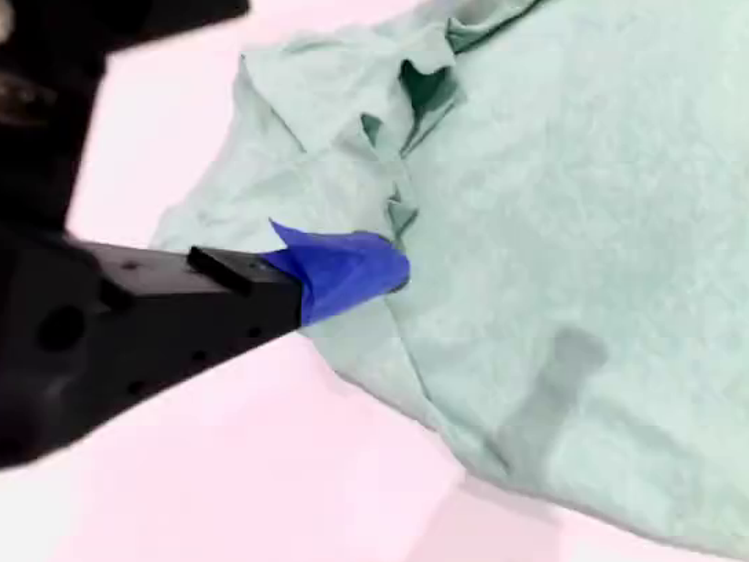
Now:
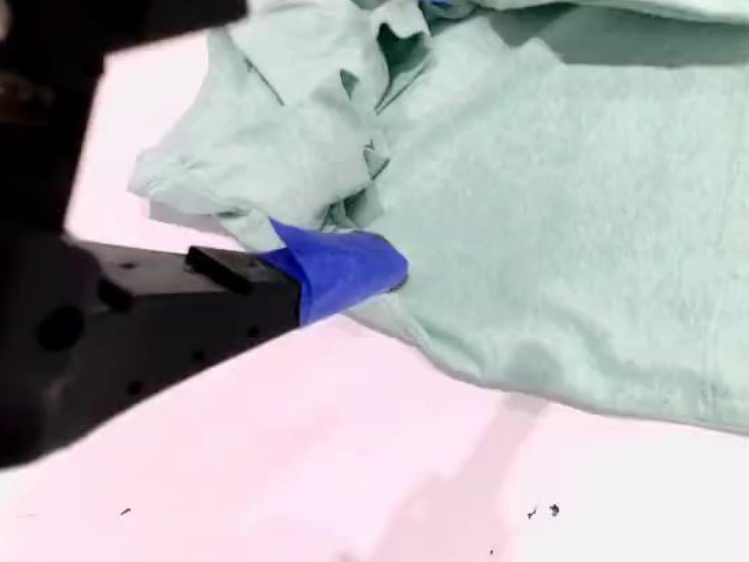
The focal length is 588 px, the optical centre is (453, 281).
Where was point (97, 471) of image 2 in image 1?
[137, 560]
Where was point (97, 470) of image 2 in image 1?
[137, 558]
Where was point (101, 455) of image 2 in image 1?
[141, 540]
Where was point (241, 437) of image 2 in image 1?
[295, 514]
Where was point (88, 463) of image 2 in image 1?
[128, 550]
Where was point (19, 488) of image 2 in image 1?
out of view
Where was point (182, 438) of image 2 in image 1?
[229, 518]
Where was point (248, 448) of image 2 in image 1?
[304, 528]
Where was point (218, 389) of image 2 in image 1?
[265, 457]
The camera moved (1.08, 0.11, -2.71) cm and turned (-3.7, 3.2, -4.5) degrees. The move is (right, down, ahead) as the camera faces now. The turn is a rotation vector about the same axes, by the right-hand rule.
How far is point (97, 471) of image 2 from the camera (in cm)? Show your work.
Match in image 1: (137, 560)
Lens distortion: too large to triangulate
Depth ≈ 22.4 cm
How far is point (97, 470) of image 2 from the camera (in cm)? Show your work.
Match in image 1: (137, 558)
Lens distortion: too large to triangulate
Depth ≈ 22.4 cm
